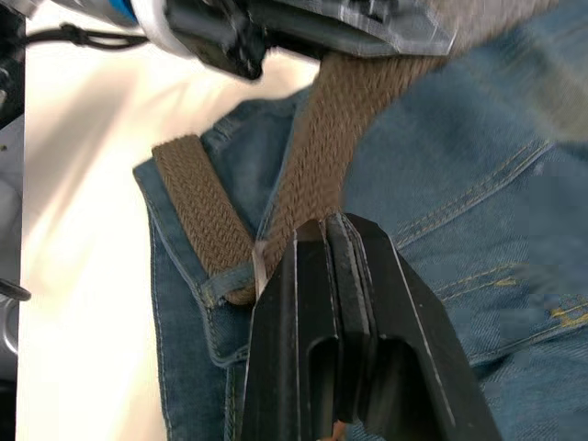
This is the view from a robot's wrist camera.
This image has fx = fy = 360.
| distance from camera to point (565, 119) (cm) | 22.2 |
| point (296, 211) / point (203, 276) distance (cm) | 10.6 |
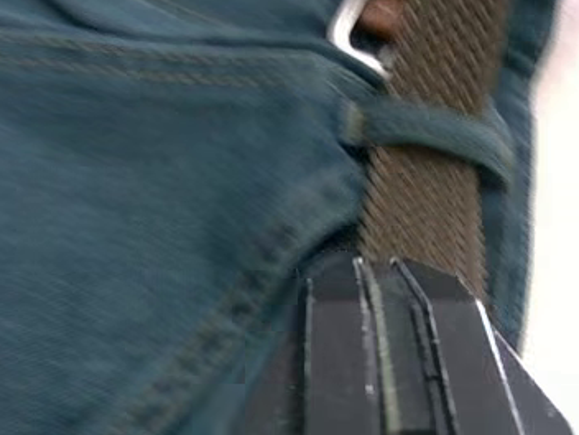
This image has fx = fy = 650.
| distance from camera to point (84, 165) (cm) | 17.1 |
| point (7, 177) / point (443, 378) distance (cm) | 13.6 |
